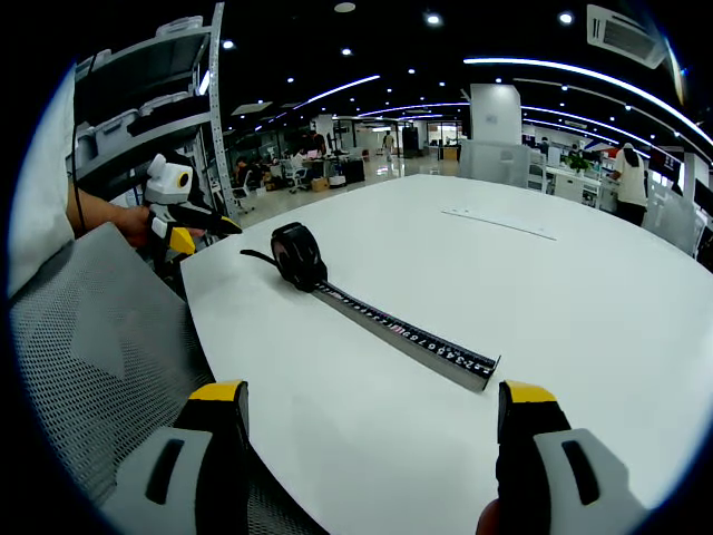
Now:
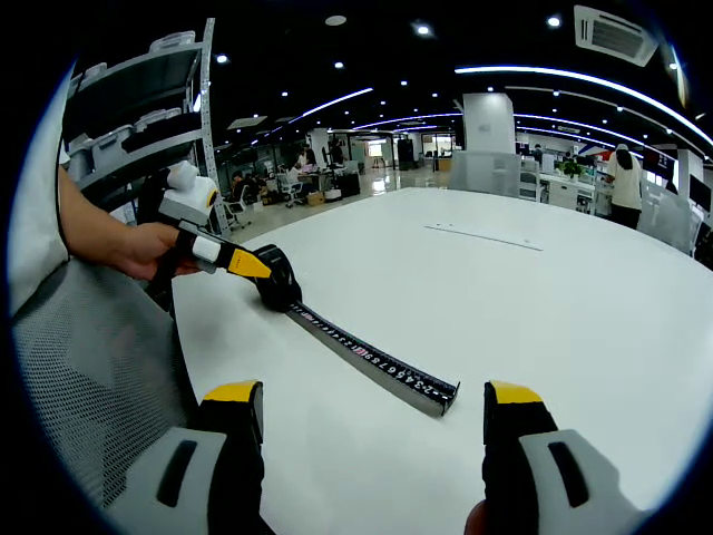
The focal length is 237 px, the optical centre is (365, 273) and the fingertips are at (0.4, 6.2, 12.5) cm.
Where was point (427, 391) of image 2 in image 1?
[468, 366]
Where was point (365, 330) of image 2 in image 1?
[397, 308]
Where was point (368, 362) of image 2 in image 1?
[406, 340]
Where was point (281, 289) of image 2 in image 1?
[306, 268]
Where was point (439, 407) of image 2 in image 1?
[481, 381]
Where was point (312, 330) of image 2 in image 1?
[341, 309]
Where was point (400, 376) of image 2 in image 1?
[440, 352]
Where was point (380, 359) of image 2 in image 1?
[418, 336]
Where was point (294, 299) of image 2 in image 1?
[320, 278]
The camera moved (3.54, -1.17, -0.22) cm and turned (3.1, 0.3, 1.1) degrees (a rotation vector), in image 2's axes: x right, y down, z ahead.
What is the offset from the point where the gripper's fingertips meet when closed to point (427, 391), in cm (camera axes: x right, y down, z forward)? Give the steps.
Same point in image 1: (468, 366)
Lens distortion: too large to triangulate
Depth ≈ 17.3 cm
Right of the camera ≈ 5.0 cm
Down from the camera ≈ 9.7 cm
Offset = (right, down, depth) - fingertips = (5.0, 9.7, 17.3) - (0.4, 6.2, 12.5) = (4.6, 3.5, 4.8) cm
Between the fingers? no
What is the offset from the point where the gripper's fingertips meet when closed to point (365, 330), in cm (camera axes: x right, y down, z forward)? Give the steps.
Same point in image 1: (397, 308)
Lens distortion: small
With the camera's turn undone = (397, 308) rotated by (-3.1, -0.3, -1.1) degrees = (397, 321)
Disparity in x = 397 - 365 = 32 px
Pixels from centre = 397 - 365 = 32 px
Depth = (focal length * move right - pixels from centre * move ahead) / disparity = (237 * 3.54 - 32 * (-0.22)) / 32 = (838.98 - (-7.04)) / 32 = 846.02 / 32 = 26.4 cm
Right of the camera ≈ 0.0 cm
Down from the camera ≈ 6.5 cm
Offset = (right, down, depth) - fingertips = (0.0, 6.5, 26.4) - (0.4, 6.2, 12.5) = (-0.4, 0.3, 13.9) cm
Between the fingers? no
